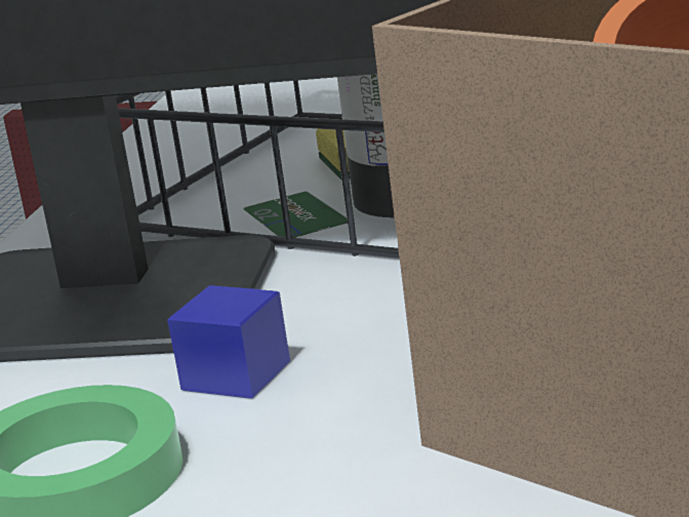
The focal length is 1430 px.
**how far apart the block located at <230, 341> and the card located at <301, 214>**
roughly 11.4 inches

**how far apart the monitor located at <88, 157> and point <503, 307>**
roughly 14.6 inches

**how far apart point <435, 413> and point <429, 204>**
roughly 4.5 inches

**how far apart point <316, 203> and point <313, 468>**
roughly 15.5 inches

**how far apart point <199, 207> and point <147, 445>**
roughly 16.5 inches

**The block located at <230, 341> is less than 20 inches from camera, true? Return a boolean.**
false

